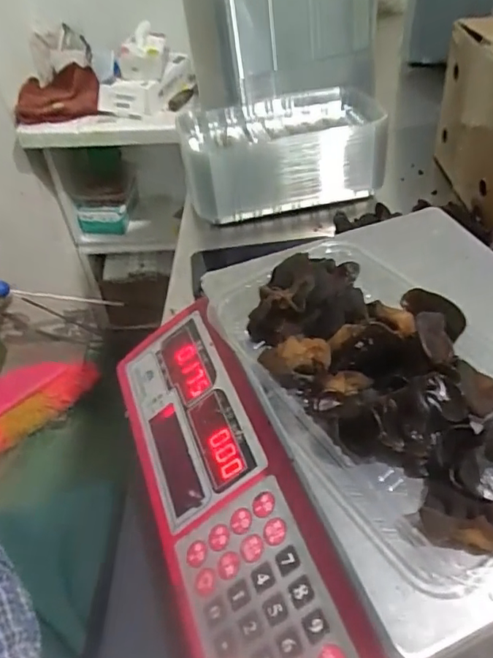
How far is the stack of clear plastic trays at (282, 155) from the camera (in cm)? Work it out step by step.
Edge pixels: (184, 170), (387, 136)
True size ≈ 25.7 cm
Size in pixels = √((387 - 184)² + (170 - 136)²) = 206 px
Focal length ≈ 530 px
Depth = focal length × true size / size in pixels = 530 × 25.7 / 206 = 66.1 cm
